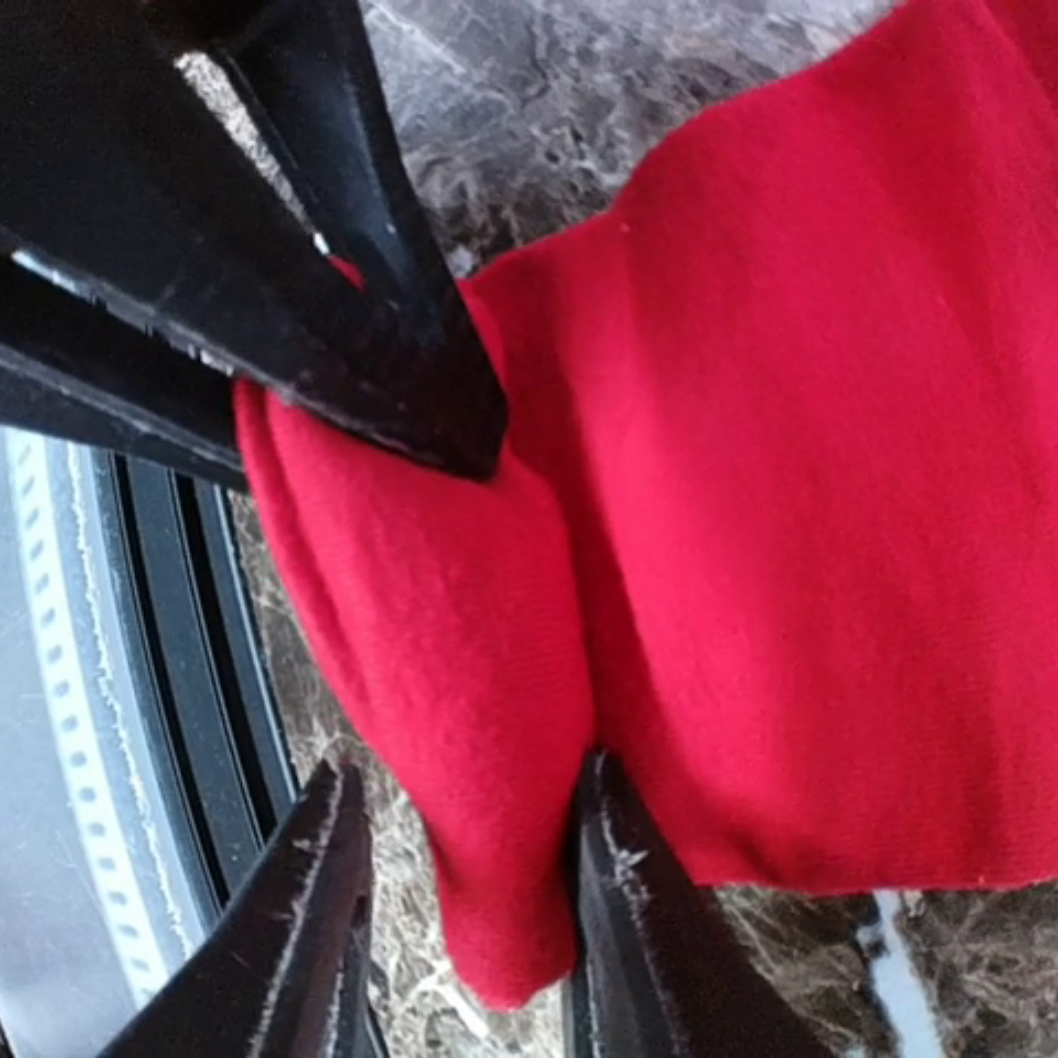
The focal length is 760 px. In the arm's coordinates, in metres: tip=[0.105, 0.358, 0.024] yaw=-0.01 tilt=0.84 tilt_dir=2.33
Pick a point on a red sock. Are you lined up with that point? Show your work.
Red sock: at (823, 541)
Going straight down, the gripper lands at: (470, 799)
Error right in the image ≈ 0.034 m
Error up in the image ≈ 0.030 m
Image right, in the arm's axes = (cos(yaw), sin(yaw)) = (cos(-0.01), sin(-0.01)) = (1.000, -0.010)
Image up, in the arm's axes = (-sin(yaw), cos(yaw)) = (0.010, 1.000)
Move = error right × image right + error up × image up = 0.034 × (1.000, -0.010) + 0.030 × (0.010, 1.000) = (0.034, 0.030) m
New position = tip + move = (0.105, 0.358) + (0.034, 0.030) = (0.139, 0.388) m
Length of the move = √(0.034² + 0.030²) = 0.045 m
Lined up (within 0.02 m)? 0.045 ≥ 0.02, so no
